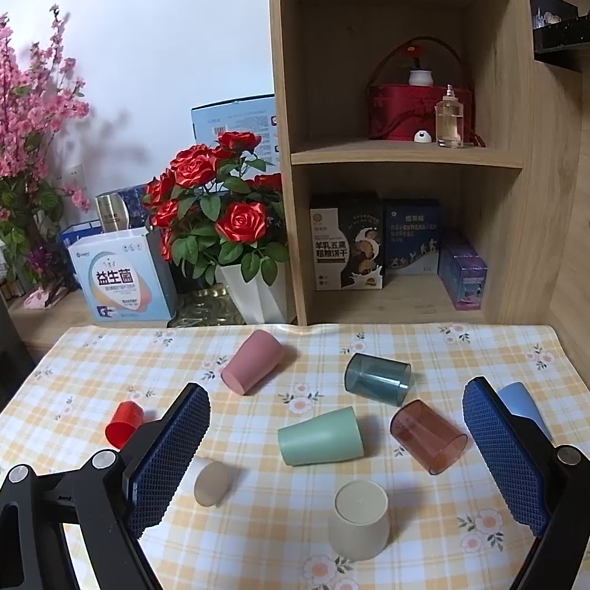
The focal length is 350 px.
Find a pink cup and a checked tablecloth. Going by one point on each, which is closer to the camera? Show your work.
Pink cup: at (252, 362), depth ≈ 55.1 cm
Checked tablecloth: at (250, 584), depth ≈ 27.9 cm
Comparison: 27.9 < 55.1
Closer: checked tablecloth
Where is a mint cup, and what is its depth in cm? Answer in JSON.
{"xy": [320, 437], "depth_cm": 40.9}
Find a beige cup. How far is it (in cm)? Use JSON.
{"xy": [359, 520], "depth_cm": 26.8}
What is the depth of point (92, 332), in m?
0.72
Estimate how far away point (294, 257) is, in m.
0.61
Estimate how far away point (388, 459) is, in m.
0.43
